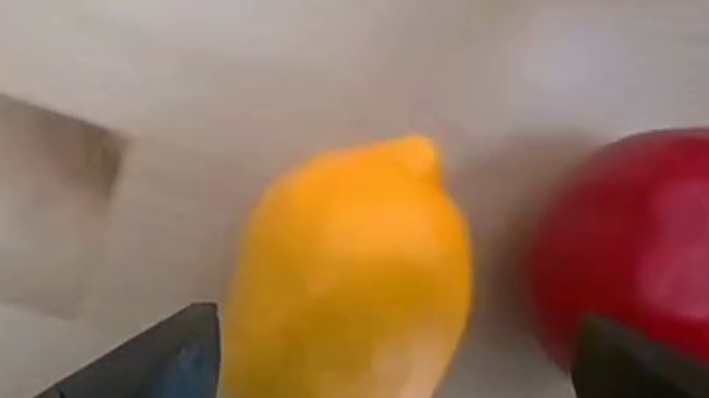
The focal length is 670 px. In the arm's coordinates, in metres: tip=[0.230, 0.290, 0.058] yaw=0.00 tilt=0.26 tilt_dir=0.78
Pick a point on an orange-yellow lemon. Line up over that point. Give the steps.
Orange-yellow lemon: at (349, 329)
Where the gripper would land: (374, 293)
Offset right in the picture ≈ -0.005 m
Offset up in the picture ≈ -0.006 m
Picture right, in the arm's axes = (cos(yaw), sin(yaw)) = (cos(0.00), sin(0.00)) = (1.000, 0.000)
Picture up, in the arm's axes = (-sin(yaw), cos(yaw)) = (0.000, 1.000)
Move = offset right · picture right + offset up · picture up = -0.005 · (1.000, 0.000) + (-0.006) · (0.000, 1.000) = (-0.005, -0.006) m
New position = tip + move = (0.230, 0.290) + (-0.005, -0.006) = (0.225, 0.284) m
Distance to move = √((-0.005)² + (-0.006)²) = 0.008 m
Already lined up (within 0.02 m)? 0.008 < 0.02, so yes
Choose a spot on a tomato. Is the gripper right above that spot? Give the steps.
Tomato: at (677, 247)
Where the gripper would land: (374, 293)
Offset right in the picture ≈ 0.060 m
Offset up in the picture ≈ 0.009 m
Picture right, in the arm's axes = (cos(yaw), sin(yaw)) = (cos(0.00), sin(0.00)) = (1.000, 0.000)
Picture up, in the arm's axes = (-sin(yaw), cos(yaw)) = (0.000, 1.000)
Move = offset right · picture right + offset up · picture up = 0.060 · (1.000, 0.000) + 0.009 · (0.000, 1.000) = (0.060, 0.009) m
New position = tip + move = (0.230, 0.290) + (0.060, 0.009) = (0.290, 0.299) m
Distance to move = √(0.060² + 0.009²) = 0.061 m
Lined up (within 0.02 m)? 0.061 ≥ 0.02, so no
